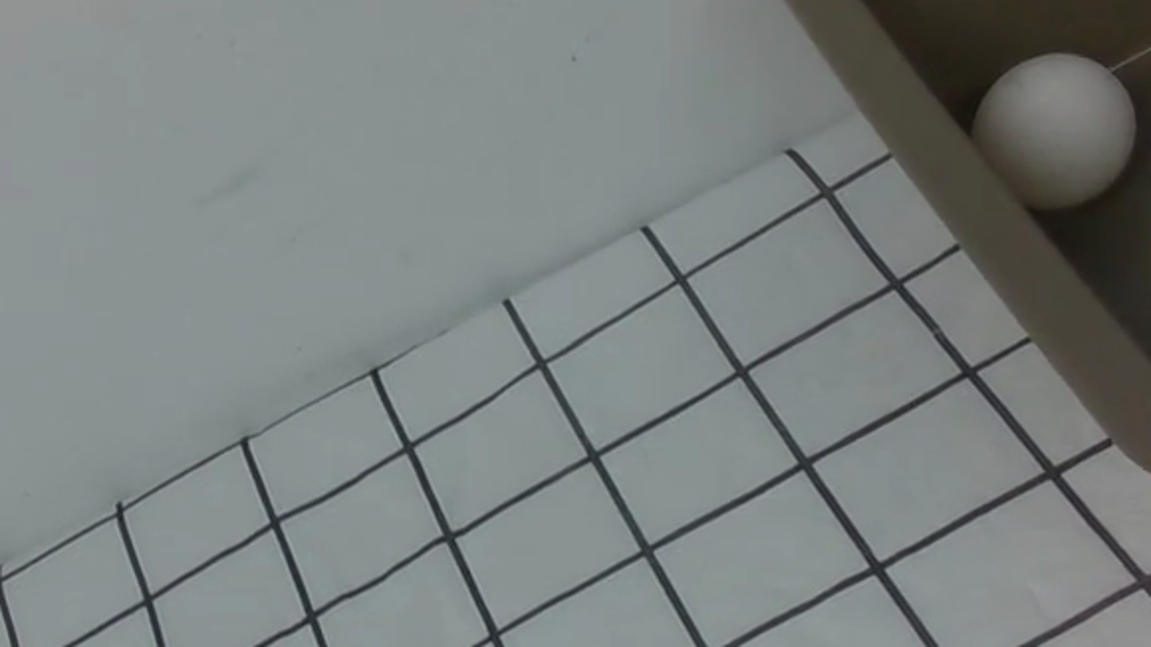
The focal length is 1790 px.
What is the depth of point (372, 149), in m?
0.52
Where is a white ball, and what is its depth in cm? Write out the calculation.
Pixel: (1058, 106)
Endpoints: (1010, 72), (1110, 187)
Size in pixels = √((1110 - 1010)² + (187 - 72)²) = 152 px
Actual size ≈ 4.0 cm
Depth = focal length · actual size / size in pixels = 1790 · 4.0 / 152 = 47.1 cm
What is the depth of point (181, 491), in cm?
58.1
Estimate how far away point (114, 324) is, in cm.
54.2
